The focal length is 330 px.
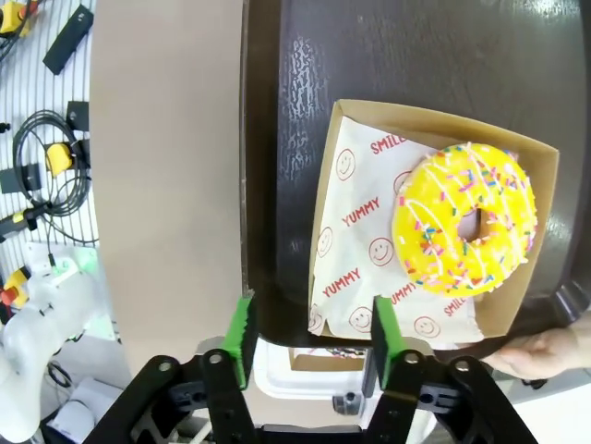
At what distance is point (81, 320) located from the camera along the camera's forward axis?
597 mm

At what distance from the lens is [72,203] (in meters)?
0.593

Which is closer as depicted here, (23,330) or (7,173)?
(23,330)

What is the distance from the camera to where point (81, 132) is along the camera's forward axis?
551mm

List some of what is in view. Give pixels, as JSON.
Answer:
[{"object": "yellow sprinkled donut", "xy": [464, 226]}, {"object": "brown tray", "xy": [388, 47]}, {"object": "box", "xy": [435, 119]}]

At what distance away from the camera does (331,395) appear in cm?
50.2

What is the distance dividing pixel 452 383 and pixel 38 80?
33.23 inches

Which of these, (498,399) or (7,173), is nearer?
(498,399)

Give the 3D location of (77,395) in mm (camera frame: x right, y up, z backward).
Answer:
(-1320, -1001, -1542)

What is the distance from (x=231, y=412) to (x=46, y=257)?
778 millimetres

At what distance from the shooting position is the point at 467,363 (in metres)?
0.102

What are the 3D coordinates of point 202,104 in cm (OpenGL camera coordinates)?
(-12.2, 16.3, -40.6)

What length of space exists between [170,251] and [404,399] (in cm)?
44.0

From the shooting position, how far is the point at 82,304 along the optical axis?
0.599 metres

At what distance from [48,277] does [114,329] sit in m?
0.202

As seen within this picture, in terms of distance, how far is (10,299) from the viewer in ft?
1.948

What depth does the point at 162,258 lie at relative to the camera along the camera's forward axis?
1.557ft

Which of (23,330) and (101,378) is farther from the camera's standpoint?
(101,378)
